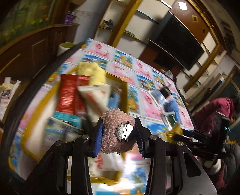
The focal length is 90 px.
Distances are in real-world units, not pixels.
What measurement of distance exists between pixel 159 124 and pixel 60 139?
0.31m

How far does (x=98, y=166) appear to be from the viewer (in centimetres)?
12.9

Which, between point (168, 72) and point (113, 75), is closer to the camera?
point (113, 75)

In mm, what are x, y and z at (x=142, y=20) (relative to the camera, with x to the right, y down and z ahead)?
(387, -1287, 1091)

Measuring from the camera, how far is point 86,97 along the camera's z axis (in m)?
0.18

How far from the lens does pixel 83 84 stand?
0.21 metres

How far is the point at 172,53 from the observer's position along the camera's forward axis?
1.37 m

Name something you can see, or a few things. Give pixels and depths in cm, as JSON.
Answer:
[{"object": "pink plush", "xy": [115, 127], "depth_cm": 10.0}]

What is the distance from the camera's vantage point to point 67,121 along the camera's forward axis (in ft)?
0.48

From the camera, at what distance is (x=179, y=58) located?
1.43m

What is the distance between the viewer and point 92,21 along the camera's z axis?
1.11 m

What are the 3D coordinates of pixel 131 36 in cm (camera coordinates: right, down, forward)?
(21.7, -103.9, 130.3)

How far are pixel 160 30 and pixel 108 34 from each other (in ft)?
2.80

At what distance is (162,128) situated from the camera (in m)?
0.30

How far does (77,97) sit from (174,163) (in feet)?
0.66

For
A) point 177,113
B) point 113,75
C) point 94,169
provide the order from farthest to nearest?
point 177,113 → point 113,75 → point 94,169

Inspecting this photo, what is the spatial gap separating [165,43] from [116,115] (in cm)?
170.4

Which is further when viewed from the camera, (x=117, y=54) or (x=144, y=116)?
(x=117, y=54)
